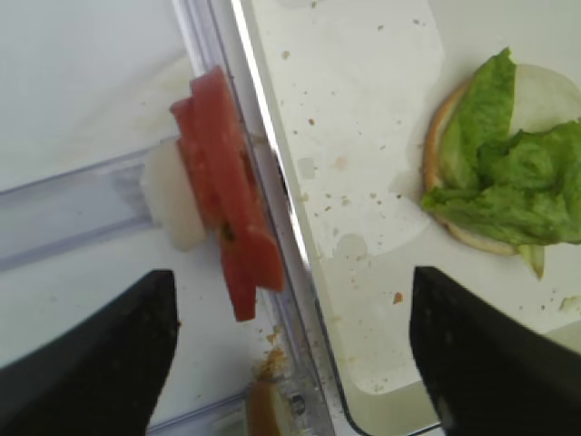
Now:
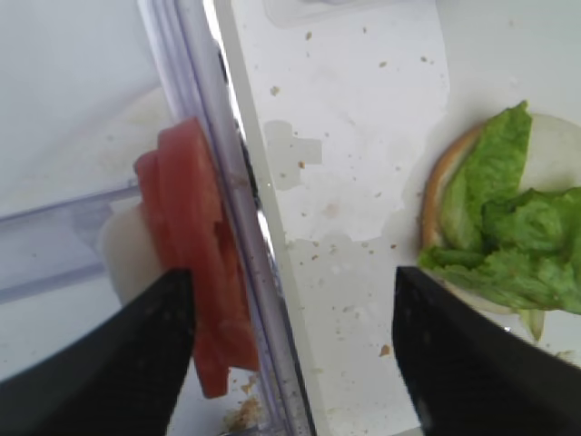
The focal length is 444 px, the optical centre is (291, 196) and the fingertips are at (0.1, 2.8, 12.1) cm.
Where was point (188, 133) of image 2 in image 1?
[215, 78]
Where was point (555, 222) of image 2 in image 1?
[546, 162]
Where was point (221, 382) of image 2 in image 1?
[249, 302]
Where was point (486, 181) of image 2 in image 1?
[479, 125]
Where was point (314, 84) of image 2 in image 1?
[320, 48]
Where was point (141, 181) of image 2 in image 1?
[177, 118]
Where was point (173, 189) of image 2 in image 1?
[206, 117]
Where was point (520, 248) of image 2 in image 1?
[515, 186]
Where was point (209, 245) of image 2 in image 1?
[238, 164]
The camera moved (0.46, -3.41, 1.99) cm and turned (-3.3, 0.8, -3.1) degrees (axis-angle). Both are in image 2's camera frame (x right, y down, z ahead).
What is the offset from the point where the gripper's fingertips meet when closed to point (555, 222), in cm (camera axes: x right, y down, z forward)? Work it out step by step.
In image 1: (546, 162)
Lens distortion: small
With the camera's turn undone = (546, 162) rotated by (3.3, -0.8, 3.1) degrees = (541, 150)
Parallax in y = 150 − 222 = -72 px
Pixels from centre = 150 − 196 = -46 px
Depth = (focal length × move down − pixels from centre × move ahead) / parallax = (444 × (-3.41) − (-46) × 1.99) / (-72) = (-1514.04 − (-91.54)) / (-72) = -1422.5 / (-72) = 19.8 cm
Right of the camera = (x − centre x) × depth / focal length = (555 − 291) × 19.8 / 444 = 11.8 cm
Down from the camera = (y − centre y) × depth / focal length = (222 − 196) × 19.8 / 444 = 1.2 cm
From the fingertips = (right, down, depth) − fingertips = (11.8, 1.2, 19.8) − (0.1, 2.8, 12.1) = (11.7, -1.6, 7.7) cm
Between the fingers? no
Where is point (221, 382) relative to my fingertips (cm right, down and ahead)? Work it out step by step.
In image 1: (249, 302)
Lens distortion: small
With the camera's turn undone = (249, 302) rotated by (3.3, -0.8, 3.1) degrees = (238, 273)
Parallax in y = 273 − 382 = -109 px
Pixels from centre = 273 − 196 = 77 px
Depth = (focal length × move down − pixels from centre × move ahead) / parallax = (444 × (-3.41) − 77 × 1.99) / (-109) = (-1514.04 − 153.23) / (-109) = -1667.27 / (-109) = 15.3 cm
Right of the camera = (x − centre x) × depth / focal length = (221 − 291) × 15.3 / 444 = -2.4 cm
Down from the camera = (y − centre y) × depth / focal length = (382 − 196) × 15.3 / 444 = 6.4 cm
From the fingertips = (right, down, depth) − fingertips = (-2.4, 6.4, 15.3) − (0.1, 2.8, 12.1) = (-2.5, 3.6, 3.2) cm
Between the fingers? no
